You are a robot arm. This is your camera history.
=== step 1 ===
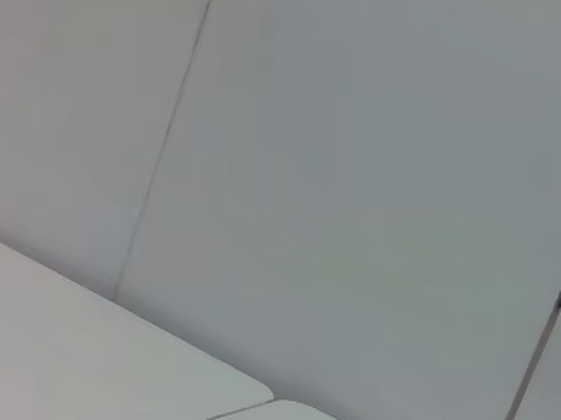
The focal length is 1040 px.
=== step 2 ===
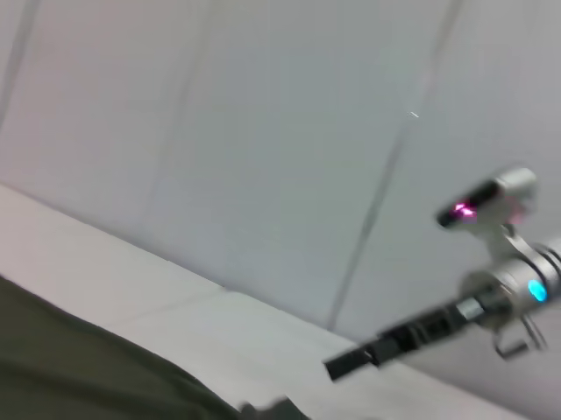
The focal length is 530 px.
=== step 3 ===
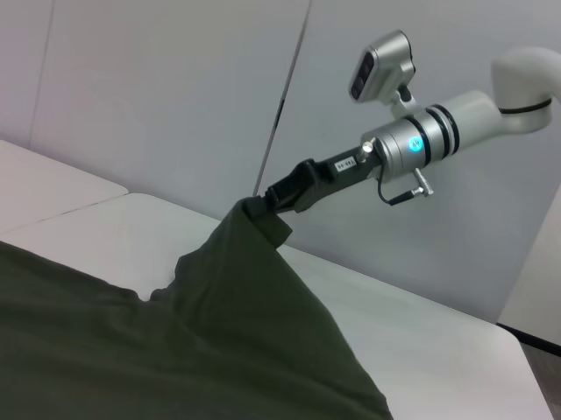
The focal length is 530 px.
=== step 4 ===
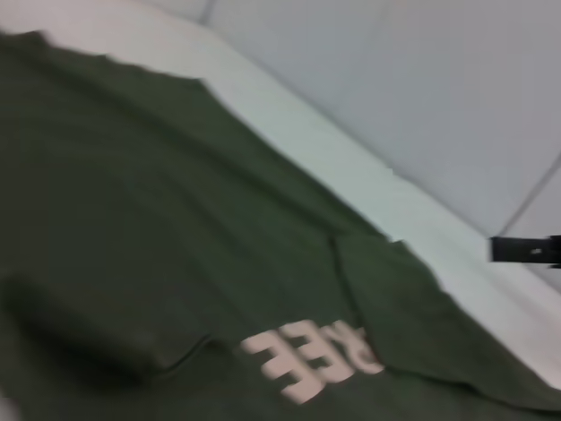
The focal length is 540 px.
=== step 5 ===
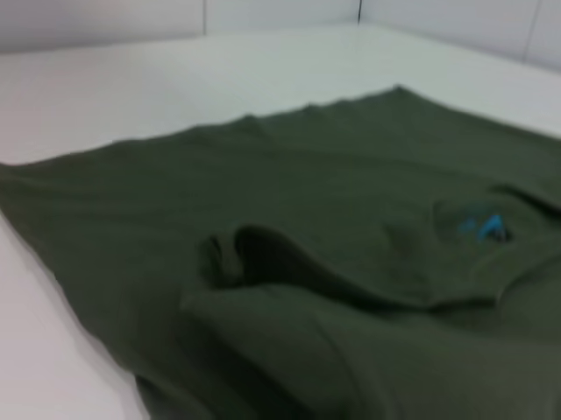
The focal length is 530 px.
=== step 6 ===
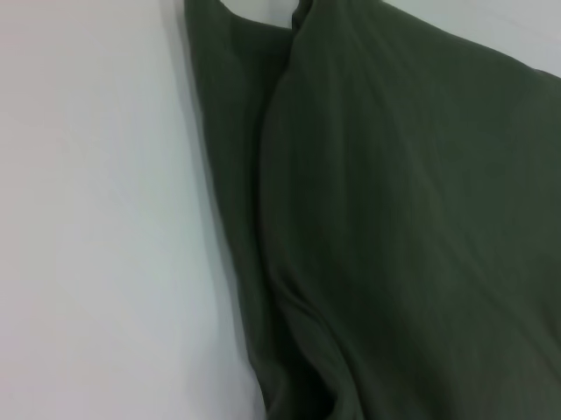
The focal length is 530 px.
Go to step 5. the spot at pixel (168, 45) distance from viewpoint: 880 mm
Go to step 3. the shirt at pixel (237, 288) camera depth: 486 mm
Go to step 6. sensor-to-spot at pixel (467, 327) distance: 249 mm
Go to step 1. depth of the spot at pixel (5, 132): 1019 mm
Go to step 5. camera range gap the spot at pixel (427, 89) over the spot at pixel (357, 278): 408 mm
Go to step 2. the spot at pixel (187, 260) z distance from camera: 916 mm
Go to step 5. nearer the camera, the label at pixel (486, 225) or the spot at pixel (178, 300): The spot at pixel (178, 300)
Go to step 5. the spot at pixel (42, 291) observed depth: 316 mm
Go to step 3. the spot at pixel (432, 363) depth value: 567 mm
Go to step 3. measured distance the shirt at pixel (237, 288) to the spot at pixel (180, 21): 451 mm
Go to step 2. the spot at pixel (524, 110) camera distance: 725 mm
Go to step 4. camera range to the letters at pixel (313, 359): 365 mm
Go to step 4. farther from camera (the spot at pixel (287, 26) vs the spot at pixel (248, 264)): The spot at pixel (287, 26)
